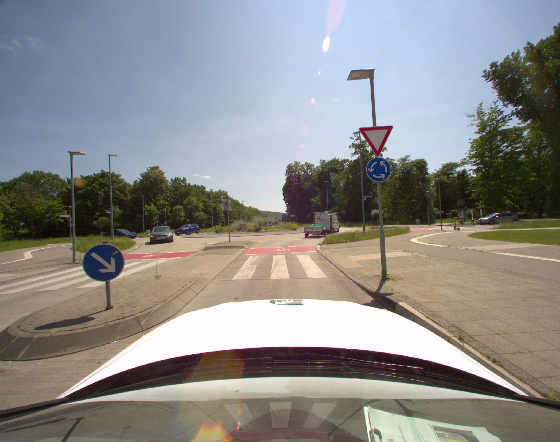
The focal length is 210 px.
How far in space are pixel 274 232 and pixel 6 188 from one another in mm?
61122

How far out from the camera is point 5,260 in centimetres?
1133

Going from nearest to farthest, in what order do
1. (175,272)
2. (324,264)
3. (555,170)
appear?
(175,272), (324,264), (555,170)

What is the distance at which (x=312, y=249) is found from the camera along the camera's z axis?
10814 mm

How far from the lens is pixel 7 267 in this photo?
917 centimetres

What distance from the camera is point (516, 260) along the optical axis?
554 centimetres

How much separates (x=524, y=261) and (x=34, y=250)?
97.3 feet

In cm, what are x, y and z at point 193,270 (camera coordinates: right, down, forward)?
(-276, 151, 638)

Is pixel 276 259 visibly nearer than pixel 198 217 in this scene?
Yes

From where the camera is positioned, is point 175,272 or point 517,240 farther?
point 517,240

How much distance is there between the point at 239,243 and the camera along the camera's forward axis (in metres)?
12.7

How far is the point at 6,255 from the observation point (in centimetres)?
1413

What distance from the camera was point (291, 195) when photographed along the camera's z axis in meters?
70.0

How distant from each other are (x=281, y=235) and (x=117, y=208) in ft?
170

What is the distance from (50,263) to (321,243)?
44.5 feet

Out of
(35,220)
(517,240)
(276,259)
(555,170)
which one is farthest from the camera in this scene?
(35,220)

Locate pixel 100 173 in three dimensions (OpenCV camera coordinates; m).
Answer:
(-48.58, -12.06, 55.40)

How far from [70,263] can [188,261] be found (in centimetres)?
656

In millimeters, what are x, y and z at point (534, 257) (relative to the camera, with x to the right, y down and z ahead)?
(6768, 1007, 5656)

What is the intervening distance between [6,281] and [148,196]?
56.4 m

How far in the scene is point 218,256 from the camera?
9.05 metres

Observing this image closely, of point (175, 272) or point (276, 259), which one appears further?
point (276, 259)

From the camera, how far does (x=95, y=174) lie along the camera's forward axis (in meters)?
54.9
